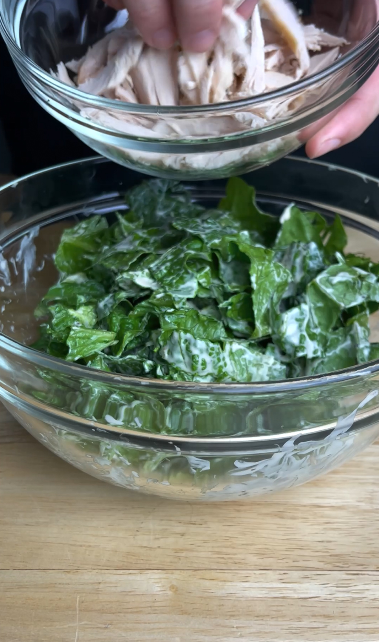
Please estimate how far the pale chicken strip located at [256, 57] lies from the shredded chicken piece located at [156, 77]. Answer: 44 mm
